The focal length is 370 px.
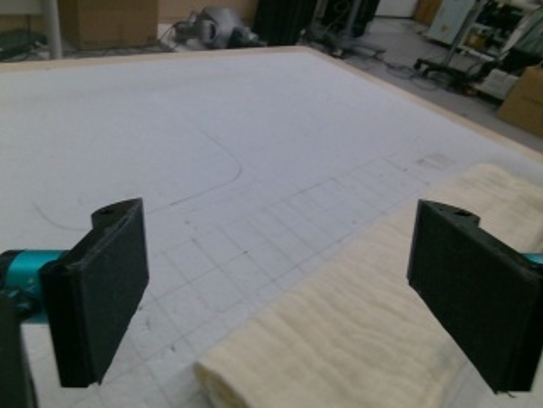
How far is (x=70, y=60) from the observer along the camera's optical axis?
383 millimetres

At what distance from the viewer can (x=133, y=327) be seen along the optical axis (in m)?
0.160

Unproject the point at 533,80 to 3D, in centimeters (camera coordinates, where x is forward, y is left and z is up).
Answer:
(262.0, -176.6, 83.3)

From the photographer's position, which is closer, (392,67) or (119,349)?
(119,349)

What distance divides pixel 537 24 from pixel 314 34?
174.0cm

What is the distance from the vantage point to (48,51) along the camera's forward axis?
5.998 feet

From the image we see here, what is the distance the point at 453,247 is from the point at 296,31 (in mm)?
1486

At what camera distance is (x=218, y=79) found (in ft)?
1.370

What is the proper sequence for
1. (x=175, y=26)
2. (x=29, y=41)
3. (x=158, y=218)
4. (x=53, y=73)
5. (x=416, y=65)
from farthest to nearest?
(x=416, y=65)
(x=175, y=26)
(x=29, y=41)
(x=53, y=73)
(x=158, y=218)

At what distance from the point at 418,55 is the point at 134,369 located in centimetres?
429.4

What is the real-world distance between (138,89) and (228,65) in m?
0.149

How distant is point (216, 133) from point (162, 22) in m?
2.742

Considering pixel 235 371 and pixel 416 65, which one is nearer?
pixel 235 371

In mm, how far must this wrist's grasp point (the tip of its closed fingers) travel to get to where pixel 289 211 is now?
141

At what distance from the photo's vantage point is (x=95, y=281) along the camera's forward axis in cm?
6.7

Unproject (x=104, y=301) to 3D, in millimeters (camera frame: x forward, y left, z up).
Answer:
(70, 33, -19)

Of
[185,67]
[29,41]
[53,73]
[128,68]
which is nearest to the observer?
[53,73]

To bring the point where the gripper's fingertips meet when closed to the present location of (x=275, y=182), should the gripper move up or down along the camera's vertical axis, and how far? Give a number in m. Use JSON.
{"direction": "up", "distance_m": 0.023}

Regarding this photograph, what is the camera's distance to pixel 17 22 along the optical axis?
1911mm

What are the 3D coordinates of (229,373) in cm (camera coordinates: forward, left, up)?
(13.5, 1.6, -6.3)

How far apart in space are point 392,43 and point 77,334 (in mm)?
4579

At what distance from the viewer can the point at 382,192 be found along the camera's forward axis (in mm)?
303

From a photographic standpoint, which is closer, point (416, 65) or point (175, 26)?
point (175, 26)

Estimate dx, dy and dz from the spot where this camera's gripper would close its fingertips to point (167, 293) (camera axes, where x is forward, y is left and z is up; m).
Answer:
(0.064, 0.052, -0.037)

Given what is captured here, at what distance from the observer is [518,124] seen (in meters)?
2.736

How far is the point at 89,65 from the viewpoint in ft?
1.211

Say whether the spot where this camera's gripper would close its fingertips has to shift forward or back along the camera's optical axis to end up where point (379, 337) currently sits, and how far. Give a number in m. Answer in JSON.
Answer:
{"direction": "forward", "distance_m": 0.050}
